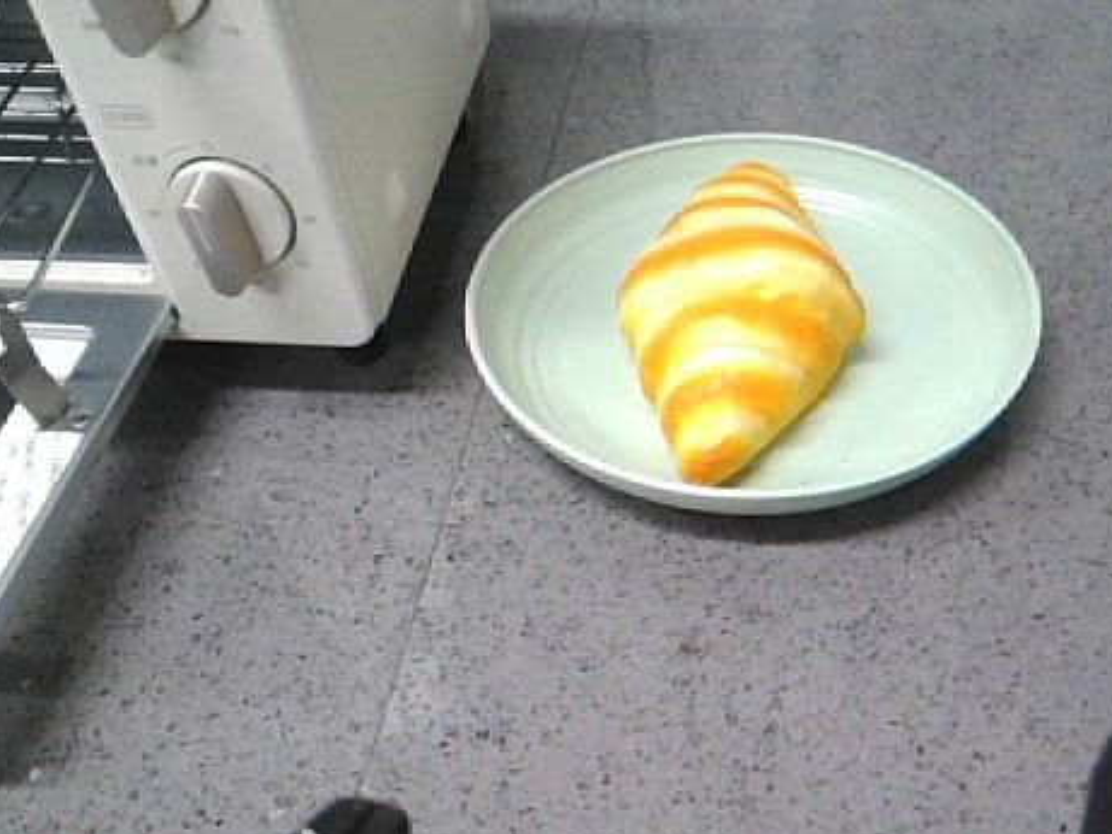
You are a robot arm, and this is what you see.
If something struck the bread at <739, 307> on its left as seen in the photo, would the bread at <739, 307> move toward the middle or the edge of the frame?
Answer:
the edge
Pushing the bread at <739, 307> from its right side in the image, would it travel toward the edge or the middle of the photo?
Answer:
the middle
